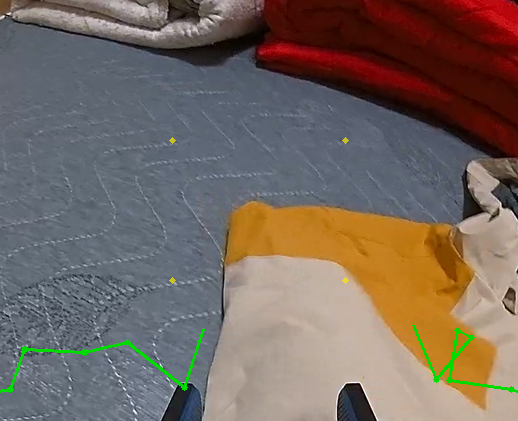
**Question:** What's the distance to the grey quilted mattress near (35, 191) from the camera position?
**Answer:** approximately 34.1 cm

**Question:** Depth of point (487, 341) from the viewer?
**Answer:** approximately 26.2 cm

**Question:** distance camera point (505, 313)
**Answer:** approximately 29.8 cm

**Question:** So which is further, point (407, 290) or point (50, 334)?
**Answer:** point (407, 290)

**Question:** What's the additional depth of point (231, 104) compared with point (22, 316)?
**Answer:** approximately 25.1 cm

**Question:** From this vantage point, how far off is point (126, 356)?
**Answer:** approximately 24.5 cm

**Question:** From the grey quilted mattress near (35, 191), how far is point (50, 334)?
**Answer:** approximately 16.1 cm

